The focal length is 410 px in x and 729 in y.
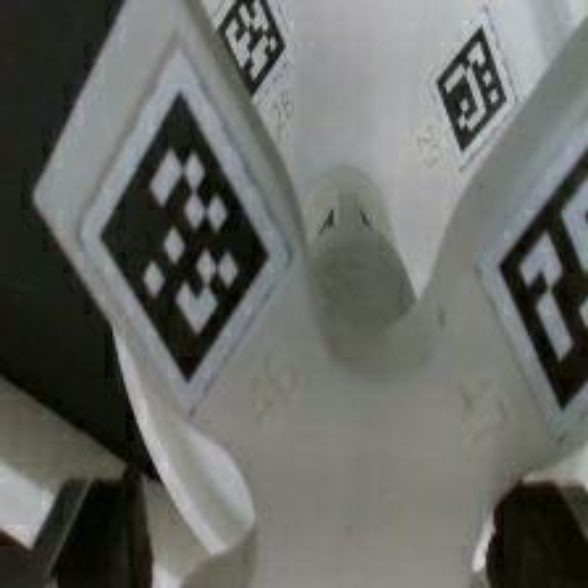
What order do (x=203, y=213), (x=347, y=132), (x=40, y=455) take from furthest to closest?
(x=40, y=455)
(x=347, y=132)
(x=203, y=213)

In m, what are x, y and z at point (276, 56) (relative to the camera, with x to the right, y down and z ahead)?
(-0.009, -0.054, 0.170)

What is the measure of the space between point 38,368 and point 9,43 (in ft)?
0.286

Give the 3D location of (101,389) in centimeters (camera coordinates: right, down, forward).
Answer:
(-9.8, 2.8, 20.7)

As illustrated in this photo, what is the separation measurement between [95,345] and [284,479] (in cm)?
15.7

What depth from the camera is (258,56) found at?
170 mm

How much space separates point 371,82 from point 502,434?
0.114m

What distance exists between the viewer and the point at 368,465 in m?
0.078

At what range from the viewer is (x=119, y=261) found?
72 mm

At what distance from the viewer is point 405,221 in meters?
0.179

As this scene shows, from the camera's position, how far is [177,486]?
196 millimetres

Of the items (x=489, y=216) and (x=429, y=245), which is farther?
(x=429, y=245)

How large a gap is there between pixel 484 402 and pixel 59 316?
0.196 metres

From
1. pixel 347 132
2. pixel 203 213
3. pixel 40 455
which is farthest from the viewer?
pixel 40 455

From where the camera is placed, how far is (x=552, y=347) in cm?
7.0

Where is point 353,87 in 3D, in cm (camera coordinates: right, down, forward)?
(2.3, -4.7, 17.1)

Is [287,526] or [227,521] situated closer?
[287,526]

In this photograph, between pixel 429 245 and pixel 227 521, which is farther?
pixel 227 521

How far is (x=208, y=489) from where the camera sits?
20.5cm

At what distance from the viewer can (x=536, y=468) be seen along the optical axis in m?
0.076

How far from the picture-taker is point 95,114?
0.066 meters

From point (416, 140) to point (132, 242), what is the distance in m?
0.132
